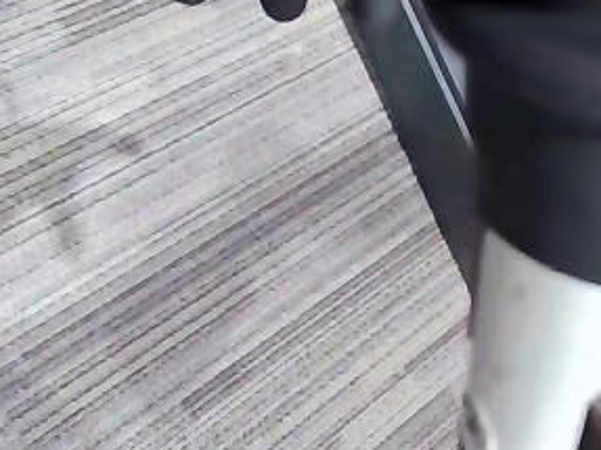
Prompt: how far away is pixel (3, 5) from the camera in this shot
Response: about 53.5 cm

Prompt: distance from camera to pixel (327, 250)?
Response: about 64.9 cm

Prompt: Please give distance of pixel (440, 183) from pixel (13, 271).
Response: about 39.6 cm

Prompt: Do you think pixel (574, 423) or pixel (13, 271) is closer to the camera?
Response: pixel (574, 423)

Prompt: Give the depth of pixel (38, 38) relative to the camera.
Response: about 54.5 cm

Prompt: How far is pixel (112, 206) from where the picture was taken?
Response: about 57.7 cm

